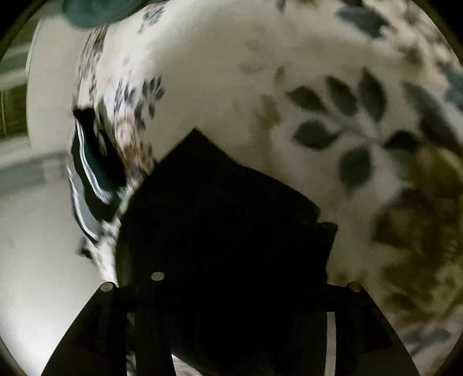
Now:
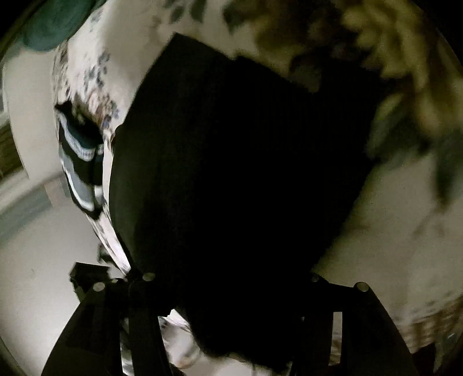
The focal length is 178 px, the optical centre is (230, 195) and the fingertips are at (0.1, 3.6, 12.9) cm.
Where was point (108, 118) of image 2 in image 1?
[142, 172]
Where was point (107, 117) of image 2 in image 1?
[142, 171]
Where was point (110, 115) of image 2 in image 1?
[146, 172]
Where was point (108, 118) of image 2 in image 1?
[143, 173]
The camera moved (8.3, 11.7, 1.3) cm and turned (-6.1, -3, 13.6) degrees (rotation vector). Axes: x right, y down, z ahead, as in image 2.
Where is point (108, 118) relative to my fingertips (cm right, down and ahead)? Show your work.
In image 1: (142, 172)
Lens distortion: too large to triangulate
Depth ≈ 21.5 cm
Right of the camera ≈ -19.6 cm
Down from the camera ≈ -12.3 cm
Offset = (right, down, depth) - fingertips = (-19.6, -12.3, 21.5) - (0.1, 3.6, 12.9) = (-19.7, -15.9, 8.6) cm
Between the fingers? no
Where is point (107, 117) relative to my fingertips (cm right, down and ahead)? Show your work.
In image 1: (142, 171)
Lens distortion: too large to triangulate
Depth ≈ 21.5 cm
Right of the camera ≈ -19.7 cm
Down from the camera ≈ -12.5 cm
Offset = (right, down, depth) - fingertips = (-19.7, -12.5, 21.5) - (0.1, 3.6, 12.9) = (-19.8, -16.1, 8.6) cm
Between the fingers? no
